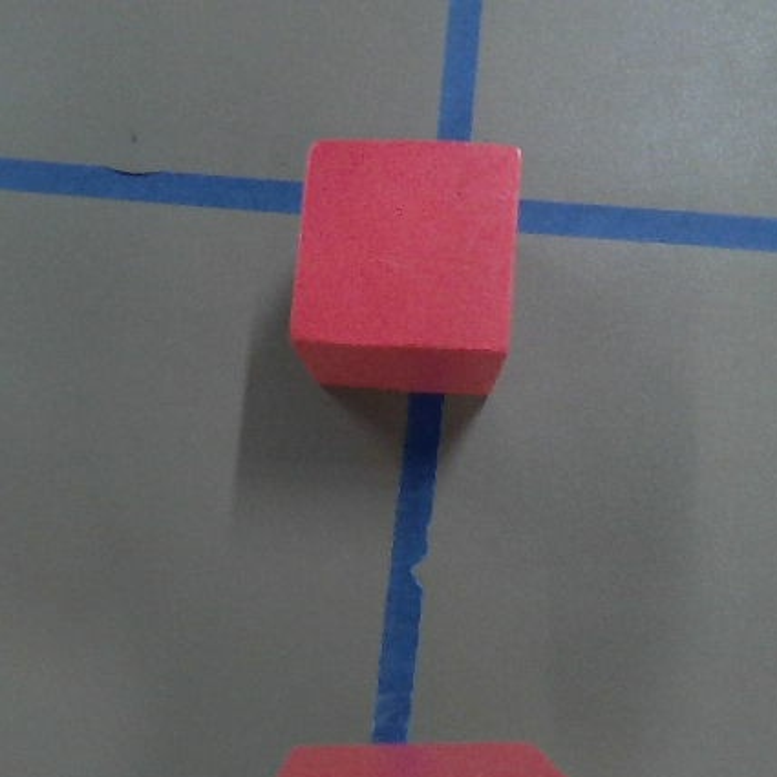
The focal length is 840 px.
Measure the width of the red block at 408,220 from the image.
4.9cm
